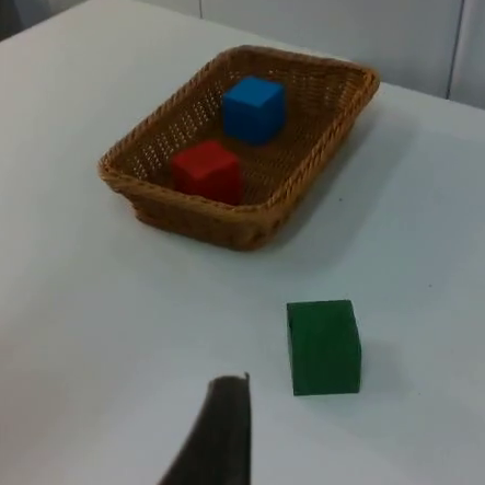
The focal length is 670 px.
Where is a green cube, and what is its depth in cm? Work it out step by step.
Position in the image: (322, 345)
Endpoints: (322, 301), (327, 394)
Size in the image = √((327 − 322)² + (394 − 301)²) = 93 px
True size ≈ 6.9 cm
Depth = focal length × true size ÷ size in the image = 670 × 6.9 ÷ 93 = 49.7 cm
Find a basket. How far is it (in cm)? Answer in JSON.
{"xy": [234, 228], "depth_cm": 59.2}
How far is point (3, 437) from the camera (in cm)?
49.3
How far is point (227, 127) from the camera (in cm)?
74.4
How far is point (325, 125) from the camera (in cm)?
75.4
